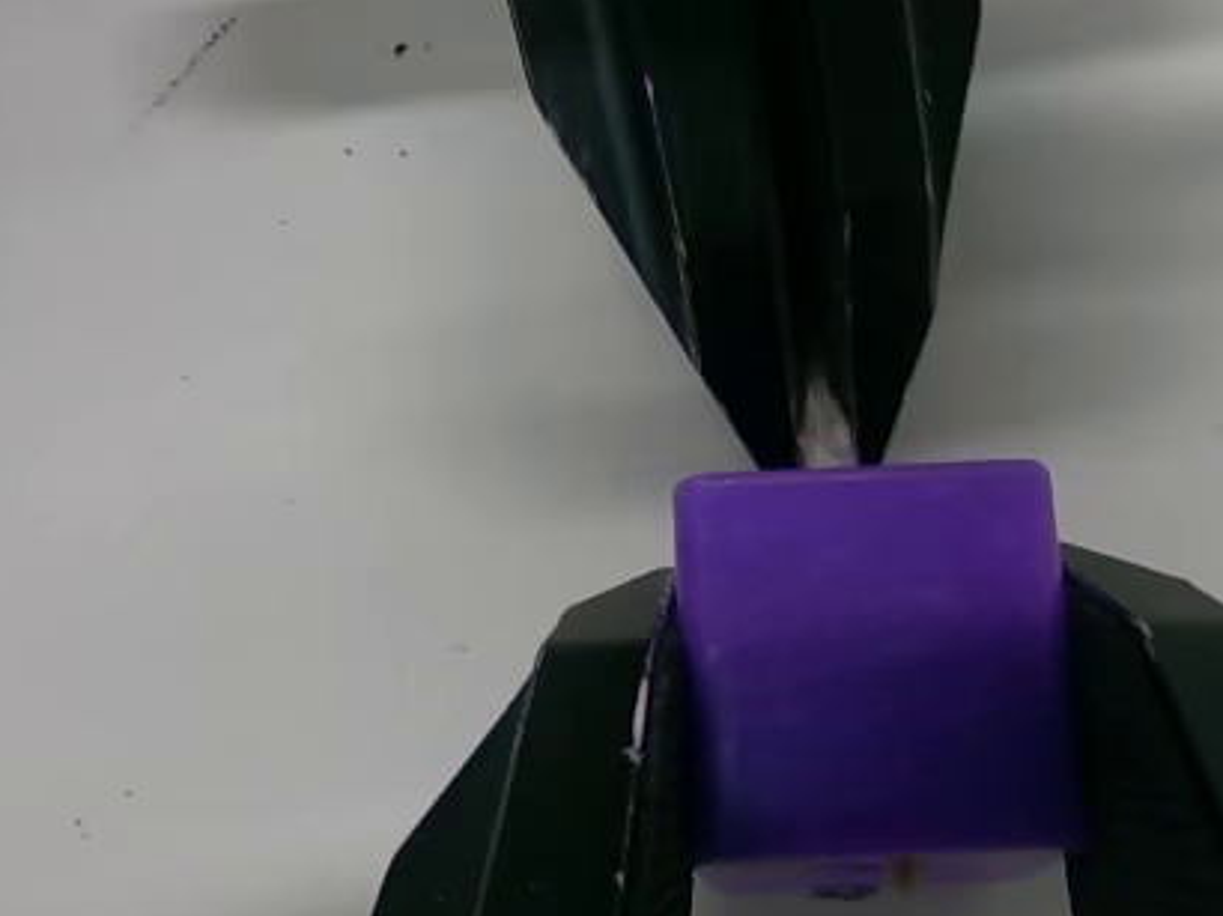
The span of the purple block at pixel (872, 616) from edge to edge is 0.026 m.
From where the picture was taken, the purple block at pixel (872, 616) is about 0.081 m away.
